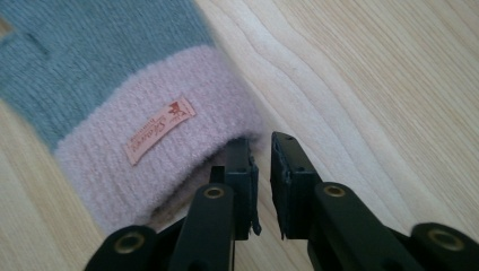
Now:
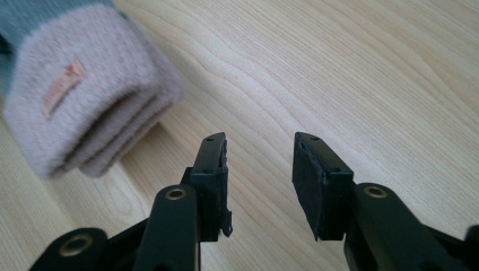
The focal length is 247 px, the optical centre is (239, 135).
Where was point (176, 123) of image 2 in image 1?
hidden
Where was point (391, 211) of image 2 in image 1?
on the gripper
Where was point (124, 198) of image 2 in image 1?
hidden
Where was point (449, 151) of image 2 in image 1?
out of view
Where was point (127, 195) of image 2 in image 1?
hidden
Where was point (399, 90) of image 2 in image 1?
out of view
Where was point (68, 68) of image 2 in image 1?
moved
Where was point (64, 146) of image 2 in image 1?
moved
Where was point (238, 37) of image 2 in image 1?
[305, 12]
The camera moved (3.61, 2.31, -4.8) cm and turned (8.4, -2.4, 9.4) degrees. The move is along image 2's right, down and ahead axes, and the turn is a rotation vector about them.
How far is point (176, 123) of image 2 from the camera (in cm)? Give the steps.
Same point in image 1: hidden, so can't triangulate
Estimated depth ≈ 18.4 cm
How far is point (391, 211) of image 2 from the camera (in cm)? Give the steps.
Same point in image 1: it moves with the camera, so can't triangulate
Estimated depth ≈ 6.1 cm
